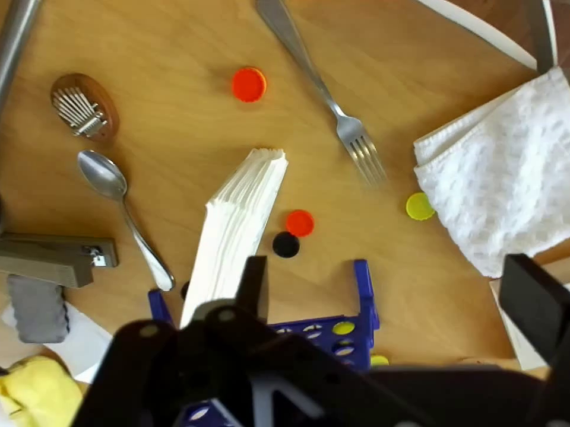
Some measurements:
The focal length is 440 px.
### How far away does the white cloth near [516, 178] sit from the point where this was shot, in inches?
15.9 inches.

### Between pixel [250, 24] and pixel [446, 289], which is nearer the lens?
Pixel [250, 24].

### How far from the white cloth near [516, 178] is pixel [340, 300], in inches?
9.6 inches.

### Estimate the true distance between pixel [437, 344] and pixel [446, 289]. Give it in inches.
3.2 inches.

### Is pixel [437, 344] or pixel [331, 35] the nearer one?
Pixel [331, 35].

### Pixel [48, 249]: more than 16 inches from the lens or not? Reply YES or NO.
YES.

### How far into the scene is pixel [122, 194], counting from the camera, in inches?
20.1 inches.

